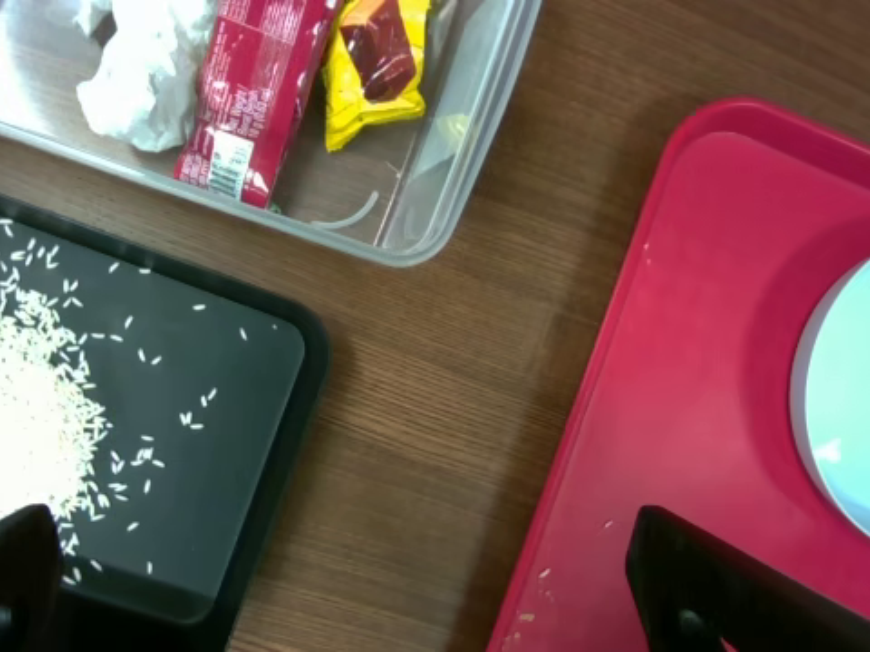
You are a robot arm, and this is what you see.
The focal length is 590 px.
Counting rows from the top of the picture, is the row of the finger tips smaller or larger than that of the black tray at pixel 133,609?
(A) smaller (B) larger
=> (A) smaller
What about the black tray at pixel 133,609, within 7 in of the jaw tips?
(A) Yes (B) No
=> (B) No
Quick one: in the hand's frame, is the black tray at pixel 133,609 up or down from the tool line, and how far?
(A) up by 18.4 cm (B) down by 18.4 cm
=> (B) down by 18.4 cm
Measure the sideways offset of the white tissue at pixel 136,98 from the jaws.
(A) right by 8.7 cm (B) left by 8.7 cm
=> (B) left by 8.7 cm
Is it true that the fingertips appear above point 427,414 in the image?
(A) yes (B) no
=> (B) no
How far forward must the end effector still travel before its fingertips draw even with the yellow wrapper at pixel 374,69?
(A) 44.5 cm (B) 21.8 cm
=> (B) 21.8 cm
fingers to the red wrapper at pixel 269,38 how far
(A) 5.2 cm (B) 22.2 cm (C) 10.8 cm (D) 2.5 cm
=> (B) 22.2 cm
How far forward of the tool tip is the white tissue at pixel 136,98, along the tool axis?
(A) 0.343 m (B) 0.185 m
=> (B) 0.185 m
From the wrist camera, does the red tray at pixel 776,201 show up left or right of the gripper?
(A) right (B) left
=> (A) right
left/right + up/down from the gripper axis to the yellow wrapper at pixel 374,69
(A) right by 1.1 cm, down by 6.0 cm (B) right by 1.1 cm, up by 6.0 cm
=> (B) right by 1.1 cm, up by 6.0 cm
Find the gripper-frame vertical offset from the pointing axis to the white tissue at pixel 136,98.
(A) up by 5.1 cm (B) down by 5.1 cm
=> (A) up by 5.1 cm
